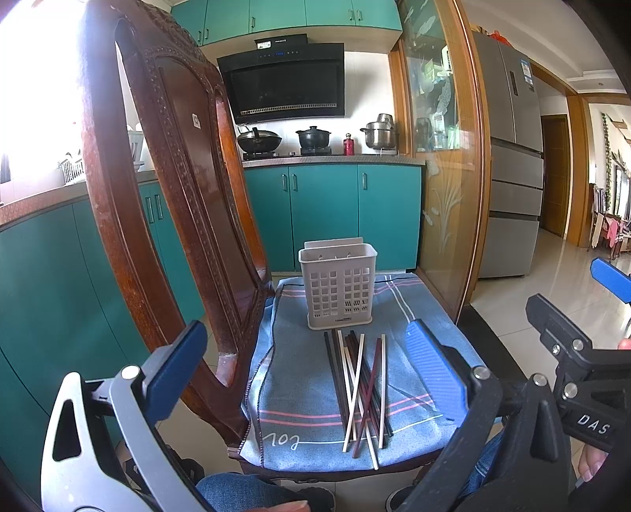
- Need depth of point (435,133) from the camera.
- Roughly 44.7 in
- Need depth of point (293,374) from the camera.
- Roughly 14.0 in
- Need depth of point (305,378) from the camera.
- Roughly 13.8 in
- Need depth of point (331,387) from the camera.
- Roughly 13.0 in
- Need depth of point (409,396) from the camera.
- Roughly 11.2 in
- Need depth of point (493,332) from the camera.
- Roughly 35.8 in
